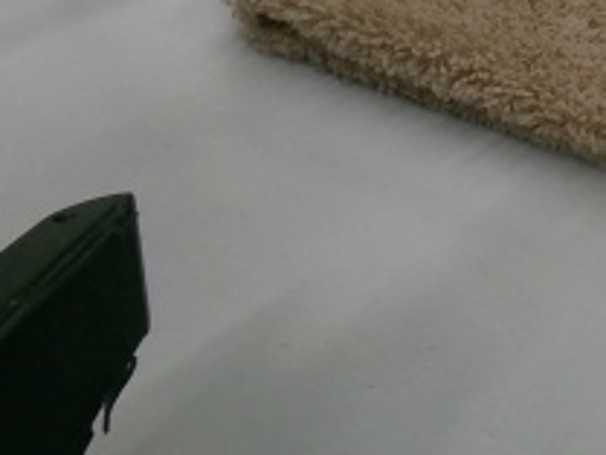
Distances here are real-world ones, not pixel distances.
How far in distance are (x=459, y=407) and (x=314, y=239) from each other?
47 mm

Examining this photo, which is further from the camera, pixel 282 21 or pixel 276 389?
pixel 282 21

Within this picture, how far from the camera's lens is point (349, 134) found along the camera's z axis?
0.158 metres

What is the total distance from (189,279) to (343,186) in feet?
0.135

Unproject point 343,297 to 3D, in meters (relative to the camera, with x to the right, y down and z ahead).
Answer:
(0.009, 0.015, 0.137)

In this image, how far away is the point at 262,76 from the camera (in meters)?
0.167

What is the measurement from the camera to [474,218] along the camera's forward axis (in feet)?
0.478

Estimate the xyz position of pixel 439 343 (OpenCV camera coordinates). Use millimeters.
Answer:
(29, 24, 131)

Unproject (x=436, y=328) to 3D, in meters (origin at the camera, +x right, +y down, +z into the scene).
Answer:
(0.028, 0.021, 0.133)

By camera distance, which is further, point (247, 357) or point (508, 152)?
point (508, 152)

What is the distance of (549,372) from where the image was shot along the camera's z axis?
0.420 feet

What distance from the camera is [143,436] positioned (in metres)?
0.124

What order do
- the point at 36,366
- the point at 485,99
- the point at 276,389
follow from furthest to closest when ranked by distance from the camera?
1. the point at 485,99
2. the point at 276,389
3. the point at 36,366

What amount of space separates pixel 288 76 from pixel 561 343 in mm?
95

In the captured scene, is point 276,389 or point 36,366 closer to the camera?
point 36,366

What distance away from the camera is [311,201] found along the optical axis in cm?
14.8

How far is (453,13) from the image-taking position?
0.504ft

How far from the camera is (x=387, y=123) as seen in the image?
0.159 m

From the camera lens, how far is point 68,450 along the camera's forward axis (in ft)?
0.247

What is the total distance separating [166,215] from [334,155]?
0.042m

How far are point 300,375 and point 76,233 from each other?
63mm

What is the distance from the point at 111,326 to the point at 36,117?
9.6 cm

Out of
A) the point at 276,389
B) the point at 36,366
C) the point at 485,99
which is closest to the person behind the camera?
the point at 36,366
